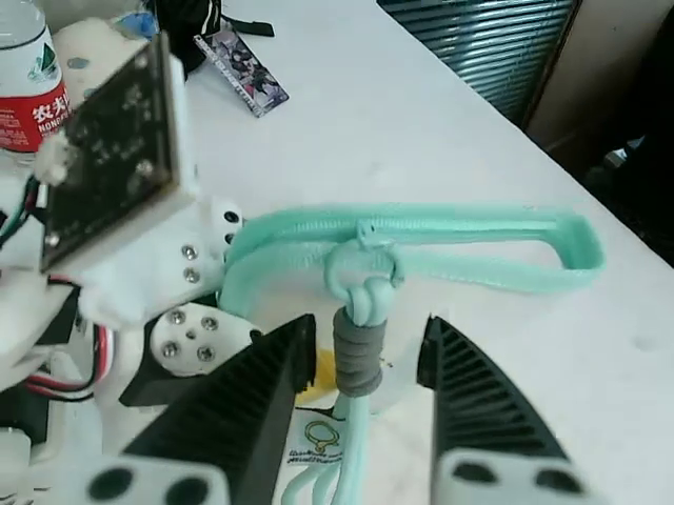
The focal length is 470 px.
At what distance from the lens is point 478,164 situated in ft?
1.645

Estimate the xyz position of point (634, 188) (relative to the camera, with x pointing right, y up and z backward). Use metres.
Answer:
(0.430, 0.096, -0.716)

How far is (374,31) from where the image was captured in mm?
604

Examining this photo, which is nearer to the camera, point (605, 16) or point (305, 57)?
point (305, 57)

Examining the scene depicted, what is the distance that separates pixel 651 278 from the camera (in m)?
0.449

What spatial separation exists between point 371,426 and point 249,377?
0.238m

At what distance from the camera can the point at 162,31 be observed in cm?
42.1

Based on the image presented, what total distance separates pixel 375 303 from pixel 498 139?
45.5 centimetres

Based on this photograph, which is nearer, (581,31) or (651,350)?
(651,350)

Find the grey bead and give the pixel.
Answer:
(358, 354)

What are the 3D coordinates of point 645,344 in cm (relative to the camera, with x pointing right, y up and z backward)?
(25.2, -7.8, -40.5)

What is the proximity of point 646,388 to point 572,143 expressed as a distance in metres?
1.087

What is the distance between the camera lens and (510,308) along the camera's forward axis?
0.403 metres

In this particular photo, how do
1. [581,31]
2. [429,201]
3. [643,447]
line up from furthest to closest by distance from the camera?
1. [581,31]
2. [429,201]
3. [643,447]

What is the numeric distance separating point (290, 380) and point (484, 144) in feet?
1.509

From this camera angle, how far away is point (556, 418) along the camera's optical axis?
35.3 cm

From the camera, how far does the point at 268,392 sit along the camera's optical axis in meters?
0.103

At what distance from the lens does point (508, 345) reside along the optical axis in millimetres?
382
